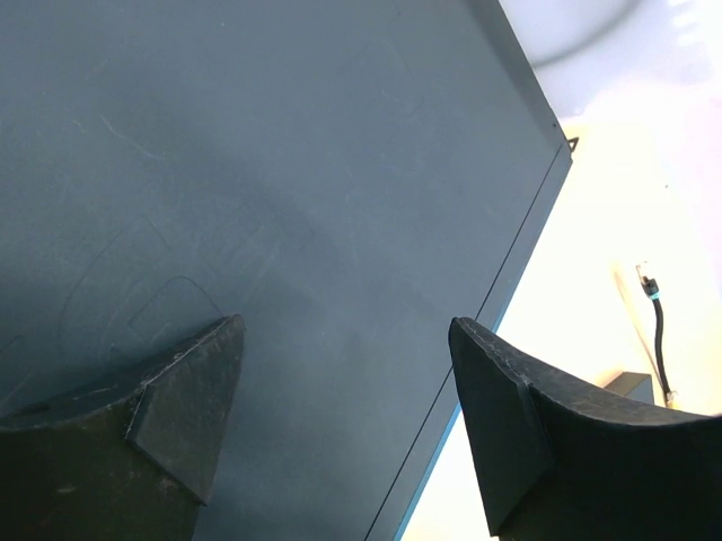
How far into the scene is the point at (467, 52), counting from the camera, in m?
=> about 0.249 meters
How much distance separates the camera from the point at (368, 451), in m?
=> about 0.186 meters
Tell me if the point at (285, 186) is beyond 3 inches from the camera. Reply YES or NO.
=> YES
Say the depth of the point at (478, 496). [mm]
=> about 300 millimeters
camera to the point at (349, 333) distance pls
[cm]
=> about 18.1 centimeters
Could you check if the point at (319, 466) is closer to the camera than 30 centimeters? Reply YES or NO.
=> YES
